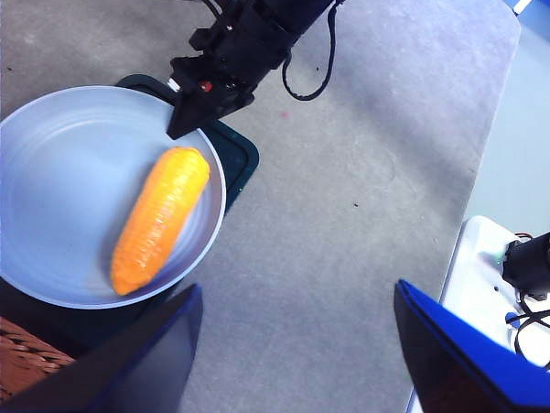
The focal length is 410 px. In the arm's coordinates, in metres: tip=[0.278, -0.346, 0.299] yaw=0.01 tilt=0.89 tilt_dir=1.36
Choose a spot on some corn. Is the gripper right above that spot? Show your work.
Corn: at (176, 183)
Where the gripper would land: (219, 380)
Gap right in the picture: about -0.056 m
Gap up in the picture: about 0.152 m
Picture right, in the arm's axes = (cos(yaw), sin(yaw)) = (cos(0.01), sin(0.01)) = (1.000, 0.010)
Picture up, in the arm's axes = (-sin(yaw), cos(yaw)) = (-0.010, 1.000)
Move = gap right * picture right + gap up * picture up = -0.056 * (1.000, 0.010) + 0.152 * (-0.010, 1.000) = (-0.058, 0.151) m
Goal = tip + move = (0.278, -0.346) + (-0.058, 0.151) = (0.220, -0.195) m
Length of the move = sqrt((-0.058)^2 + 0.151^2) = 0.162 m
Lined up (within 0.02 m)? 0.162 >= 0.02, so no
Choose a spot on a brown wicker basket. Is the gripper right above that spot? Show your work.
Brown wicker basket: at (27, 358)
Where the gripper would land: (219, 380)
Gap right in the picture: about -0.130 m
Gap up in the picture: about 0.004 m
Picture right, in the arm's axes = (cos(yaw), sin(yaw)) = (cos(0.01), sin(0.01)) = (1.000, 0.010)
Picture up, in the arm's axes = (-sin(yaw), cos(yaw)) = (-0.010, 1.000)
Move = gap right * picture right + gap up * picture up = -0.130 * (1.000, 0.010) + 0.004 * (-0.010, 1.000) = (-0.130, 0.003) m
Goal = tip + move = (0.278, -0.346) + (-0.130, 0.003) = (0.148, -0.343) m
Length of the move = sqrt((-0.130)^2 + 0.003^2) = 0.130 m
Lined up (within 0.02 m)? 0.130 >= 0.02, so no
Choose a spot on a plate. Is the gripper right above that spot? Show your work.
Plate: at (80, 147)
Where the gripper would land: (219, 380)
Gap right in the picture: about -0.149 m
Gap up in the picture: about 0.196 m
Picture right, in the arm's axes = (cos(yaw), sin(yaw)) = (cos(0.01), sin(0.01)) = (1.000, 0.010)
Picture up, in the arm's axes = (-sin(yaw), cos(yaw)) = (-0.010, 1.000)
Move = gap right * picture right + gap up * picture up = -0.149 * (1.000, 0.010) + 0.196 * (-0.010, 1.000) = (-0.151, 0.195) m
Goal = tip + move = (0.278, -0.346) + (-0.151, 0.195) = (0.127, -0.151) m
Length of the move = sqrt((-0.151)^2 + 0.195^2) = 0.247 m
Lined up (within 0.02 m)? 0.247 >= 0.02, so no
